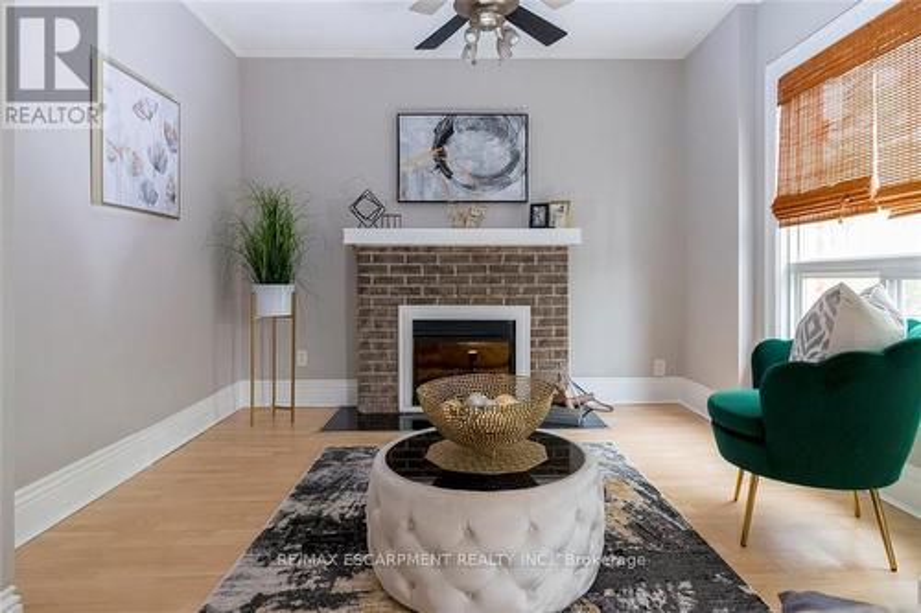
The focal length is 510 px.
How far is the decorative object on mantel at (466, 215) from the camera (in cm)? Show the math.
Edges: (447, 213), (486, 213)
Actual span ≈ 28.3 cm
Span in the image = 486 − 447 = 39 px
Depth = focal length × actual span / span in the image = 510 × 28.3 / 39 = 370.1 cm
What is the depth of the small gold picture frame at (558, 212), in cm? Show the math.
Edges: (560, 200), (560, 228)
Actual span ≈ 21.0 cm
Span in the image = 228 − 200 = 28 px
Depth = focal length × actual span / span in the image = 510 × 21.0 / 28 = 382.5 cm
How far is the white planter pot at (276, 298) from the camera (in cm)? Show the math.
Edges: (254, 300), (292, 300)
Actual span ≈ 25.5 cm
Span in the image = 292 − 254 = 38 px
Depth = focal length × actual span / span in the image = 510 × 25.5 / 38 = 342.2 cm
